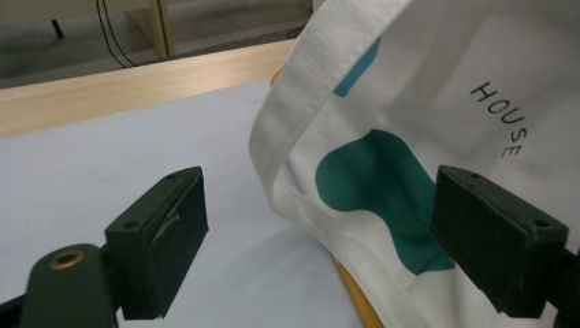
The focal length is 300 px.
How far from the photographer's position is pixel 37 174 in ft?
0.776

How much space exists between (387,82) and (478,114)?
2.15 inches

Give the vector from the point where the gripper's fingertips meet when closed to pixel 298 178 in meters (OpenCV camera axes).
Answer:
(-0.002, 0.006, 0.136)

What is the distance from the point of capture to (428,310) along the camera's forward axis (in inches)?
6.78

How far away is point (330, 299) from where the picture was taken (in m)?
0.210

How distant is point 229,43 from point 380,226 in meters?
1.574

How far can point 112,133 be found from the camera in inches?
10.75

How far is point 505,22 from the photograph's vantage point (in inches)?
5.06

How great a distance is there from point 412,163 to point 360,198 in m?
0.050

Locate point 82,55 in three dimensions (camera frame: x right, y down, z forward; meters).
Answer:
(-0.944, -0.496, 1.344)

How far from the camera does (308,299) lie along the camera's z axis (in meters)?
0.208

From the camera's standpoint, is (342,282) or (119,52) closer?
(342,282)

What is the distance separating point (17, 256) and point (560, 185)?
0.312 metres

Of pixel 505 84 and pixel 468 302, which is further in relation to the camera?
pixel 468 302

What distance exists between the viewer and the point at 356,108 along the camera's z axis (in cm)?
20.7

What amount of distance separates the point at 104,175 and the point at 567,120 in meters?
0.297

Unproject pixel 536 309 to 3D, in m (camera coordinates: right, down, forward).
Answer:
(0.059, 0.035, 0.070)

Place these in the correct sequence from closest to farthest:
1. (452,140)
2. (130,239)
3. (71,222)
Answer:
(130,239), (452,140), (71,222)

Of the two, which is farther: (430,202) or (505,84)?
(430,202)

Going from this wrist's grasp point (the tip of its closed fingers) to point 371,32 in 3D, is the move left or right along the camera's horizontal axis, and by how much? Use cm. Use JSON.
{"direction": "right", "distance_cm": 1.8}

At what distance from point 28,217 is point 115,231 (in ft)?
0.712

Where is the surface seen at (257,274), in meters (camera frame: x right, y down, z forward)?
(-0.022, 0.080, 0.213)

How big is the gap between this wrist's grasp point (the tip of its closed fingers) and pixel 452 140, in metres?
0.096

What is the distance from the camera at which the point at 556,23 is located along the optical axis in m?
0.117

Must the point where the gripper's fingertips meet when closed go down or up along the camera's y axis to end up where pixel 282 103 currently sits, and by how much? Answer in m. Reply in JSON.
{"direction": "up", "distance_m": 0.032}

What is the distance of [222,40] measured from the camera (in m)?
1.581

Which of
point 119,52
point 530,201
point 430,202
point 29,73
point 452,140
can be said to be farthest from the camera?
point 119,52
